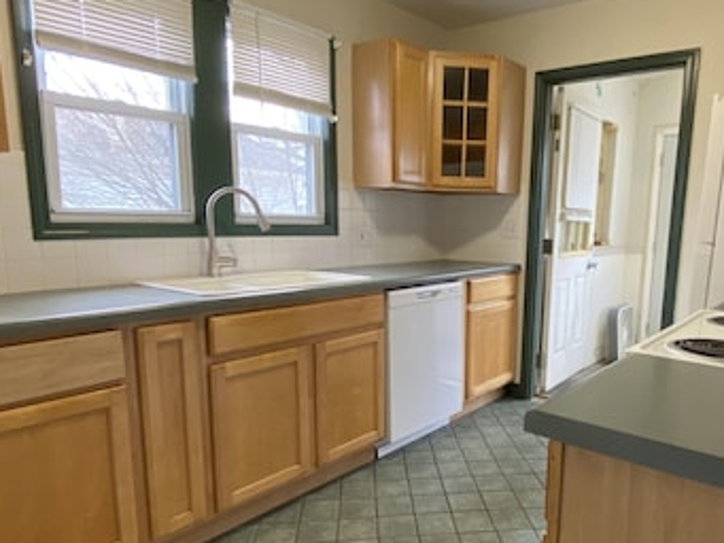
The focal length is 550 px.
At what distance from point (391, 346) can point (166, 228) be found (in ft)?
3.62

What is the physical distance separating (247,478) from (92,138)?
1421 mm

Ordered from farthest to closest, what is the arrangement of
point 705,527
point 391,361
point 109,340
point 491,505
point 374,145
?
point 374,145 → point 391,361 → point 491,505 → point 109,340 → point 705,527

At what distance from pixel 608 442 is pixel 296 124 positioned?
101 inches

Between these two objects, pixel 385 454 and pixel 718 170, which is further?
pixel 385 454

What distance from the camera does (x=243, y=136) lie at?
9.05 feet

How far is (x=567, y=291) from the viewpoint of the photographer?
365 centimetres

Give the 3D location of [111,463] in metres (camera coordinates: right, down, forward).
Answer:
(-0.73, 0.59, 1.76)

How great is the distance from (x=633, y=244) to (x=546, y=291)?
1836 millimetres

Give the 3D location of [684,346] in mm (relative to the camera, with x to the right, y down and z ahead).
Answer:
(719, 167, 1103)

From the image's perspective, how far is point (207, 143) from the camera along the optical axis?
259 centimetres

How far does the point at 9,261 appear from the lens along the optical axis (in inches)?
82.6

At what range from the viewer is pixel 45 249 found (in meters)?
2.18

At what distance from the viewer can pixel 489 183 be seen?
3217 millimetres

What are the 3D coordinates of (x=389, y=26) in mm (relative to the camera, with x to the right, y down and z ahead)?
(203, -1420, 3326)

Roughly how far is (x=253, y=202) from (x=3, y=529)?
1.45 m

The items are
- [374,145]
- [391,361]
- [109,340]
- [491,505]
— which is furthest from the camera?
[374,145]

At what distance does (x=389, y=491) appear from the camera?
93.9 inches

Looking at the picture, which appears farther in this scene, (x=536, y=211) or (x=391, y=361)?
(x=536, y=211)

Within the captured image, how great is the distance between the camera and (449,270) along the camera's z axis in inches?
119

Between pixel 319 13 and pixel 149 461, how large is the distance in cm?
228

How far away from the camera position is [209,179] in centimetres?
260

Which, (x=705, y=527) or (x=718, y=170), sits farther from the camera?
(x=718, y=170)
